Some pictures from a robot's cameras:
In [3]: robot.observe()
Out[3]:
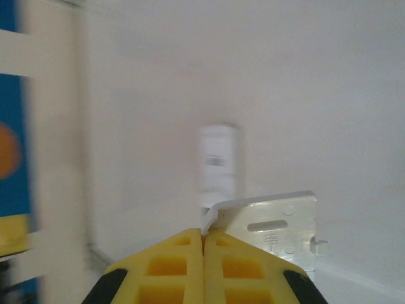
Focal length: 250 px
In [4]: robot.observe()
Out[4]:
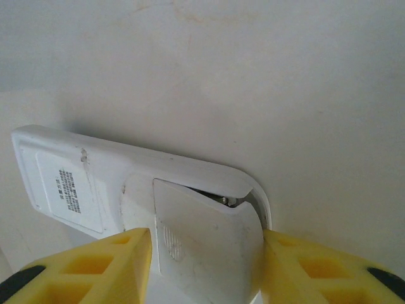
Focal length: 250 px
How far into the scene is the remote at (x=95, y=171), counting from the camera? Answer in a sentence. Along the camera's viewing axis, the remote at (x=95, y=171) is 4.5 inches out.
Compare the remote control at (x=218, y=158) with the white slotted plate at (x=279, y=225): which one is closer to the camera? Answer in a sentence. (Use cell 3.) For the remote control at (x=218, y=158) versus the white slotted plate at (x=279, y=225), closer to the camera is the white slotted plate.
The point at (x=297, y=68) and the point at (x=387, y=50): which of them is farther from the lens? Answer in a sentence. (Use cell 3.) For the point at (x=297, y=68) versus the point at (x=387, y=50), the deeper object is the point at (x=297, y=68).
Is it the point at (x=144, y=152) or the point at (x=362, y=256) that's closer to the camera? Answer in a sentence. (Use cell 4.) Between the point at (x=144, y=152) and the point at (x=362, y=256), the lens is nearest to the point at (x=362, y=256).
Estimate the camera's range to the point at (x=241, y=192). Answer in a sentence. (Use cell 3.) The range from the camera to the point at (x=241, y=192) is 12.6 inches.
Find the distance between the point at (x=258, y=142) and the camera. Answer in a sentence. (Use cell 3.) Judging by eye, the point at (x=258, y=142) is 11.7 inches from the camera.
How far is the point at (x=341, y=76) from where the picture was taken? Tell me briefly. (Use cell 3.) The depth of the point at (x=341, y=76) is 9.0 inches.
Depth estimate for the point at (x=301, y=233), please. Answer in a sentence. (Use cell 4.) Along the camera's viewing axis, the point at (x=301, y=233) is 3.4 inches out.
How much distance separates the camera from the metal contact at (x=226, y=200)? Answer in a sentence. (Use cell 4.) The scene depth at the metal contact at (x=226, y=200) is 3.3 inches.
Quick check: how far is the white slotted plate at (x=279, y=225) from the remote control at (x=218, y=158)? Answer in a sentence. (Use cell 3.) The segment joining the white slotted plate at (x=279, y=225) and the remote control at (x=218, y=158) has a length of 8.9 inches.
